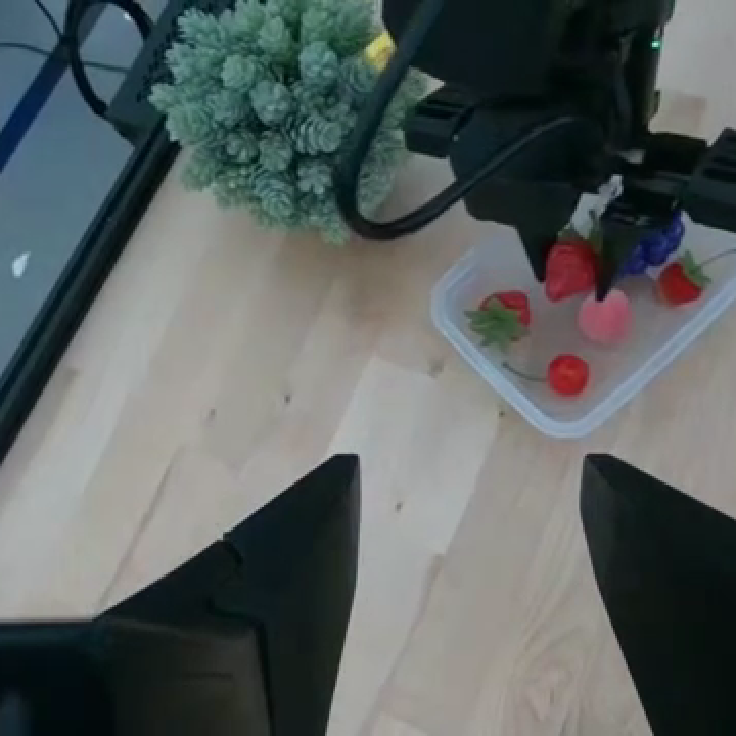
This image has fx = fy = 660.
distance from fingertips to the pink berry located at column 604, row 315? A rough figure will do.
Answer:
30 centimeters
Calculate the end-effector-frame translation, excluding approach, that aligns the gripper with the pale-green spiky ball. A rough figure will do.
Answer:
left 9 centimeters / up 7 centimeters
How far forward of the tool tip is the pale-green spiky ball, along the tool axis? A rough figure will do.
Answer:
27 centimeters
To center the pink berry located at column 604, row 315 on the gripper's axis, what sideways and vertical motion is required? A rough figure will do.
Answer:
right 10 centimeters / down 5 centimeters
